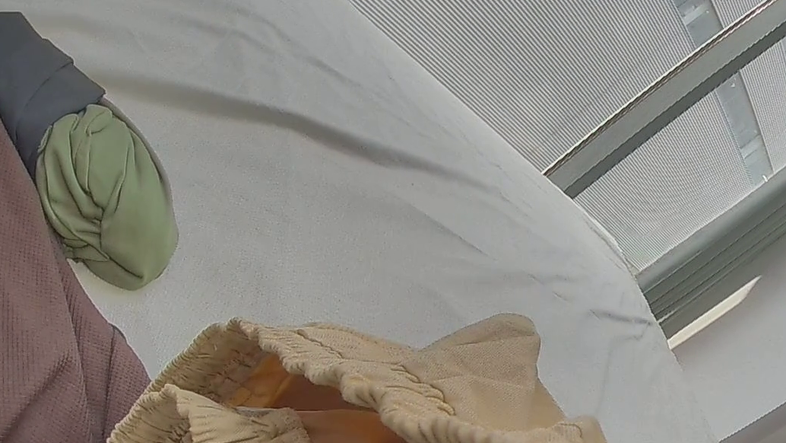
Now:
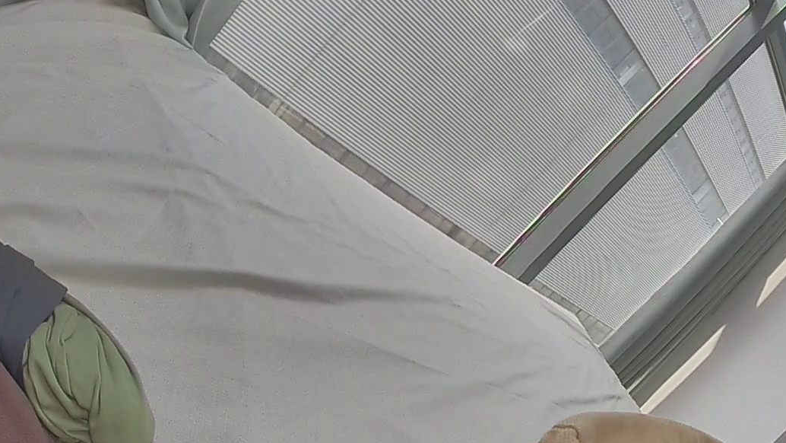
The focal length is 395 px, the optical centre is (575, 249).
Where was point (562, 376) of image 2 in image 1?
[600, 289]
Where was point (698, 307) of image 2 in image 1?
[737, 252]
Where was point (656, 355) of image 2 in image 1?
[684, 295]
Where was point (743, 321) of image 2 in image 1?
[780, 275]
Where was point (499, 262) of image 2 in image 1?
[544, 174]
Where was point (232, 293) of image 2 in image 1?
[283, 133]
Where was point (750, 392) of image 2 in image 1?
[774, 347]
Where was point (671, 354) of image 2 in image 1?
[702, 295]
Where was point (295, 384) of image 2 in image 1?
[338, 231]
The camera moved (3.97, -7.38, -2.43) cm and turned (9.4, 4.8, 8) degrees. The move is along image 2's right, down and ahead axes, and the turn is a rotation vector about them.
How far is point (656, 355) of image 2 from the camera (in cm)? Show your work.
In image 1: (684, 295)
Lens distortion: small
Without the rotation = (684, 295) rotated by (-9.4, -4.8, -8) degrees = (662, 347)
Disparity in y = 347 - 355 = -8 px, too small to triangulate
Depth by eye ~ 212.2 cm
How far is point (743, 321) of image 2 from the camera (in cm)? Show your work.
In image 1: (780, 275)
Lens distortion: too large to triangulate
Depth by eye ~ 212.6 cm
